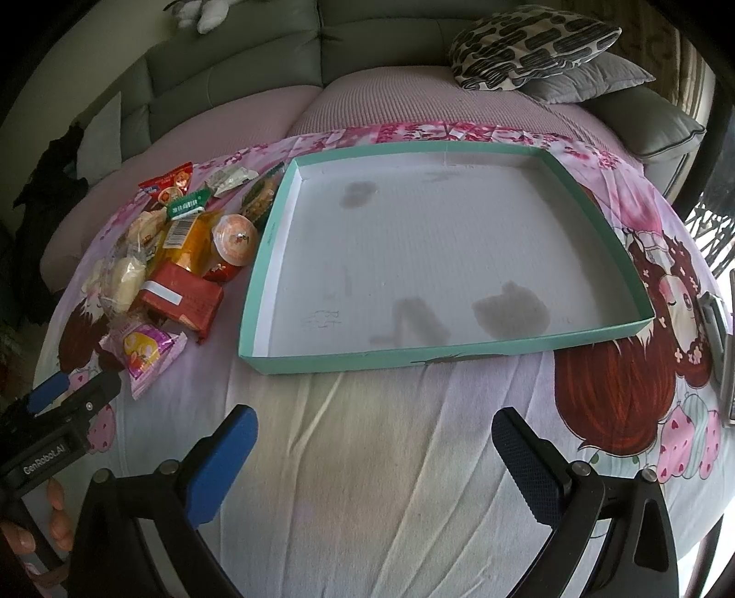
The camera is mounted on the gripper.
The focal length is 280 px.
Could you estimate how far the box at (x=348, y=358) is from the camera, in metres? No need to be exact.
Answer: 0.16
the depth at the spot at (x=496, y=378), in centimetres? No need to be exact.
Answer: 16
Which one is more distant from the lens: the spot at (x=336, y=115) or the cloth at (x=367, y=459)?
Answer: spot at (x=336, y=115)
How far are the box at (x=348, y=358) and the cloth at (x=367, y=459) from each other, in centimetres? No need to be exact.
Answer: 6
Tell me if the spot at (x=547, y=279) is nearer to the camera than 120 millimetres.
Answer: No.
